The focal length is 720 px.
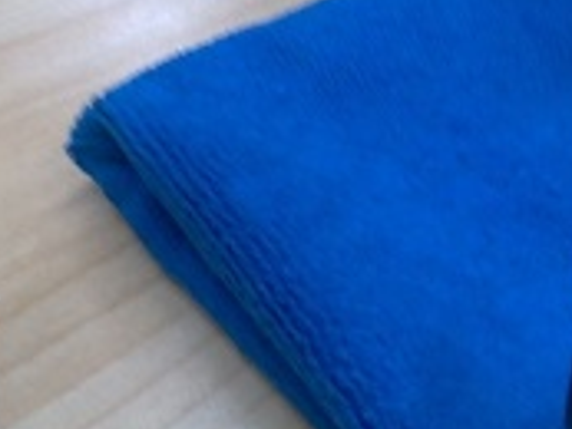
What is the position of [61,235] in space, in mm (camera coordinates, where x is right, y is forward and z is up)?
(-50, 156, -5)

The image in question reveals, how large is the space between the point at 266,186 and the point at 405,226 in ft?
0.091

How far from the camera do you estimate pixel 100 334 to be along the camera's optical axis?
14.1cm

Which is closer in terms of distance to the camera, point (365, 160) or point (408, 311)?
point (408, 311)

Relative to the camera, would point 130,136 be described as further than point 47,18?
No

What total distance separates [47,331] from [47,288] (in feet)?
0.035

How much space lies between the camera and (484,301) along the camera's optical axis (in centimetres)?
13.5

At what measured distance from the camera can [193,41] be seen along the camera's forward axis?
0.671ft

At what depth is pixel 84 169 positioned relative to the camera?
0.158 metres

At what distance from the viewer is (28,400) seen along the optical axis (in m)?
0.130

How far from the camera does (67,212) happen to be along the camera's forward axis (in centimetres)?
16.1

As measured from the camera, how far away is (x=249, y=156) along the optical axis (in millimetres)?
143

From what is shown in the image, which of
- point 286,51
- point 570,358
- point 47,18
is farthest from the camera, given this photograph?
point 47,18

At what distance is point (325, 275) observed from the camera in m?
0.130

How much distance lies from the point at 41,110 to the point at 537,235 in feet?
0.398

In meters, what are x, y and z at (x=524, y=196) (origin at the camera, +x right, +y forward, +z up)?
(0.048, 0.154, 0.003)

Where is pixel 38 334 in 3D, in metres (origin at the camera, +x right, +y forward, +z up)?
(-0.050, 0.140, -0.024)

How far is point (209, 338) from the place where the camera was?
0.468ft

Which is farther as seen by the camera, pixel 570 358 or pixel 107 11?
pixel 107 11

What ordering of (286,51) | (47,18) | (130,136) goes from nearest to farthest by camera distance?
(130,136), (286,51), (47,18)

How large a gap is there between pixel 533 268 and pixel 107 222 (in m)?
0.089

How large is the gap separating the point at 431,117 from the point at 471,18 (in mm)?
32

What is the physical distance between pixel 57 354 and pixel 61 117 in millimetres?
69
